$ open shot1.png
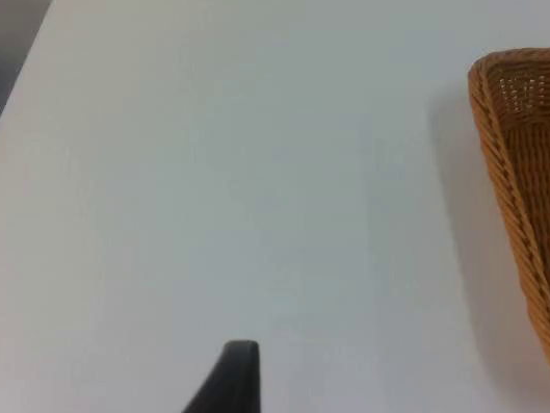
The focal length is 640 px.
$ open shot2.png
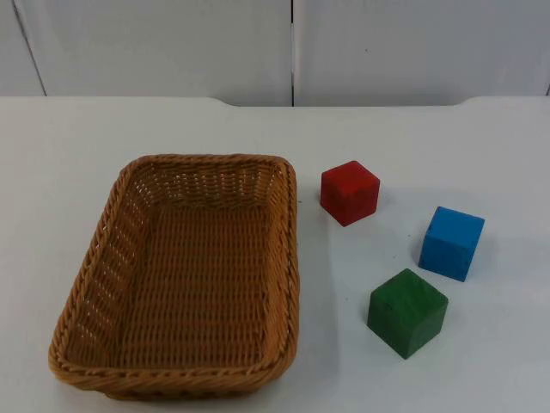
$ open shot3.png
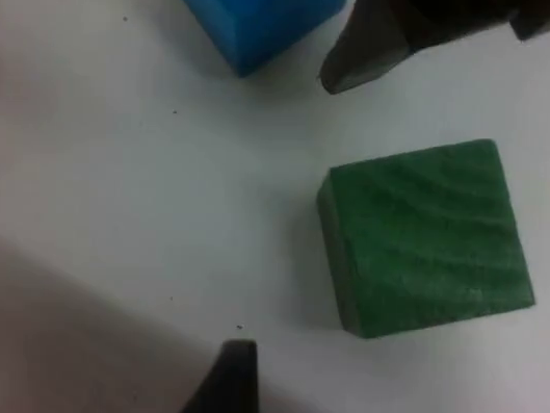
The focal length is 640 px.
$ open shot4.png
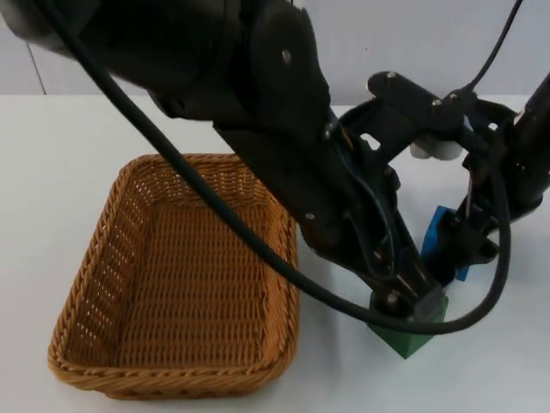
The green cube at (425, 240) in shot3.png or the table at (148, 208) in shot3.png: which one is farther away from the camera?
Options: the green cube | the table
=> the table
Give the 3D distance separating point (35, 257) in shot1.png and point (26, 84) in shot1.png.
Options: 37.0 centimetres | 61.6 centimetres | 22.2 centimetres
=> 22.2 centimetres
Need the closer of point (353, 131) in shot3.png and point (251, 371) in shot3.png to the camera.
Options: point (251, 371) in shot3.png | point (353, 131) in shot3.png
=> point (251, 371) in shot3.png
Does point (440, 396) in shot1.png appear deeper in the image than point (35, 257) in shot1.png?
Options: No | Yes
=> No
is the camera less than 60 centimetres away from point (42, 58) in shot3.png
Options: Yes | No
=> Yes
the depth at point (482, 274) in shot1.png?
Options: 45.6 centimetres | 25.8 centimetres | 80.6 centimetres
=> 45.6 centimetres
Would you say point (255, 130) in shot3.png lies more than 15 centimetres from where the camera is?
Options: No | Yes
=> Yes
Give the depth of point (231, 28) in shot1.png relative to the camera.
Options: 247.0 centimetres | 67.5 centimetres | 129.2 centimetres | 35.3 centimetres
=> 67.5 centimetres
